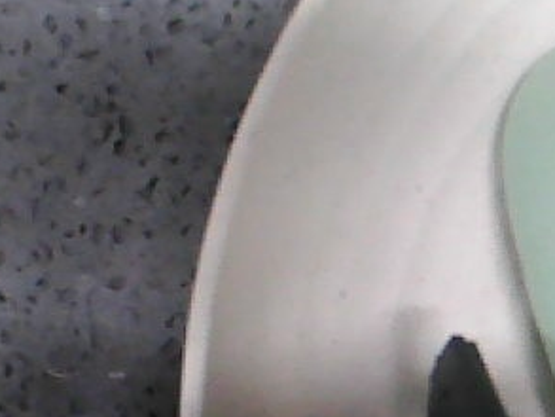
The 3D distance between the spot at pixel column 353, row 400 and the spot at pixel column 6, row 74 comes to 0.075 m.
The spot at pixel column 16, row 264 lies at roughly 0.143 m from the camera.
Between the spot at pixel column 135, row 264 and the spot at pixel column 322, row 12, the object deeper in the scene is the spot at pixel column 135, row 264.
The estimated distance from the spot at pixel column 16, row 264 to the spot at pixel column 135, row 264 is 0.019 m.
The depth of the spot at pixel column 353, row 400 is 0.140 m.
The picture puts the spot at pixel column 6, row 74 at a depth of 0.148 m.
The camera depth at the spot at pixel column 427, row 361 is 0.143 m.
